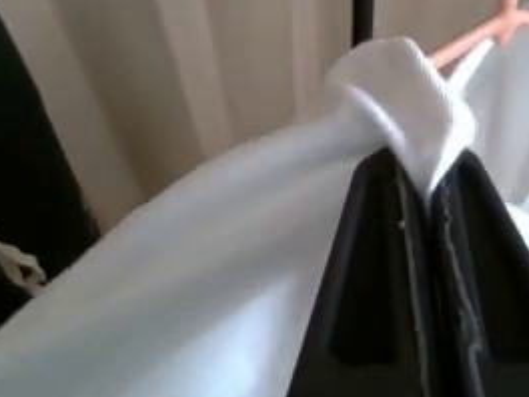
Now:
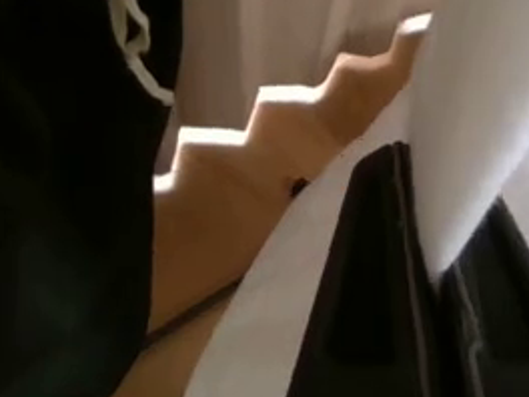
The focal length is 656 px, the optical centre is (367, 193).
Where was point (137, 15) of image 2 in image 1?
[23, 259]
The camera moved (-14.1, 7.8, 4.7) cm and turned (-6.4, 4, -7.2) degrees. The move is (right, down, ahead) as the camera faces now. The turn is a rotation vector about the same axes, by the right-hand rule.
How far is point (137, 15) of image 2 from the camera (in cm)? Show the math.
Same point in image 1: (23, 259)
Lens distortion: small
With the camera's turn undone = (23, 259) rotated by (6.4, -4, 7.2) degrees = (-38, 139)
Shift in x = -38 - 137 = -175 px
Pixels from centre = -38 - 367 = -405 px
Depth = (focal length * move right - pixels from centre * move ahead) / shift = (656 * (-14.1) - (-405) * 4.7) / (-175) = (-9249.6 - (-1903.5)) / (-175) = -7346.1 / (-175) = 42.0 cm
